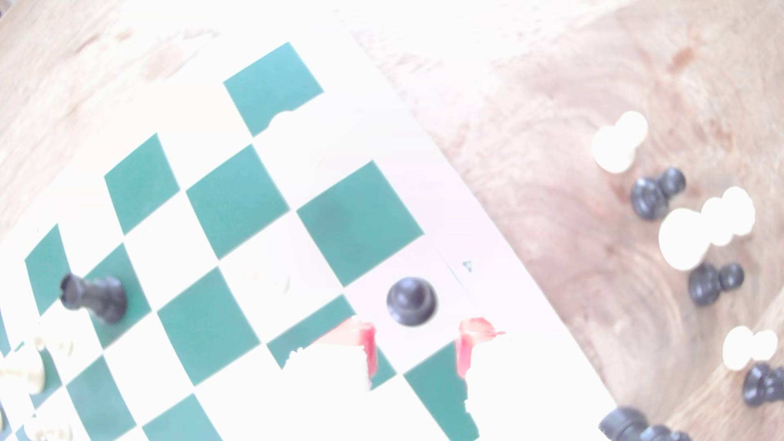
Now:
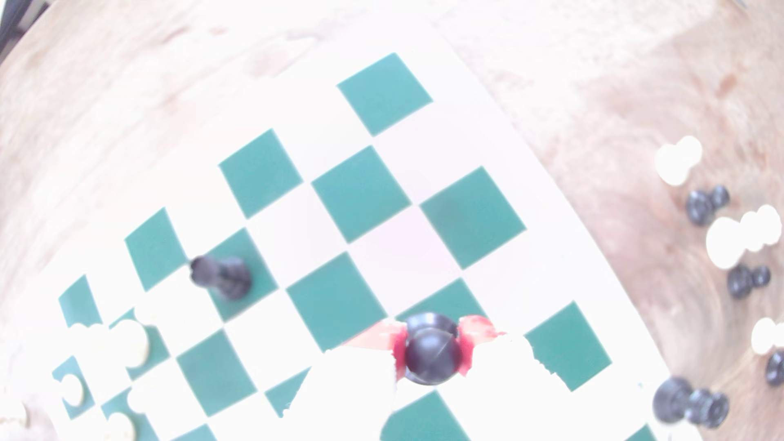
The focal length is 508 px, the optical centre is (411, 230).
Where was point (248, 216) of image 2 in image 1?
[125, 231]
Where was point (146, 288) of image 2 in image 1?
[40, 312]
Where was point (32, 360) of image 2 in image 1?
out of view
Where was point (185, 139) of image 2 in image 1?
[78, 150]
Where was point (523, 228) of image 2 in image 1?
[420, 233]
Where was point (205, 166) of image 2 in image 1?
[92, 179]
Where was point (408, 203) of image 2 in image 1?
[286, 208]
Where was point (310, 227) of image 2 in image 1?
[184, 240]
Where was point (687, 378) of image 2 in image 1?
[639, 408]
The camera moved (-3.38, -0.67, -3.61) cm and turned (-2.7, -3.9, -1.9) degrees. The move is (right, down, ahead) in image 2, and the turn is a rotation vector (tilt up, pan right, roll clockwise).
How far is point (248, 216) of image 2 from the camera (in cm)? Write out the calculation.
Same point in image 1: (125, 231)
Lens distortion: too large to triangulate
Depth ≈ 23.7 cm
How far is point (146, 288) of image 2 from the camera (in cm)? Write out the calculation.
Same point in image 1: (40, 312)
Lens distortion: too large to triangulate
Depth ≈ 23.4 cm
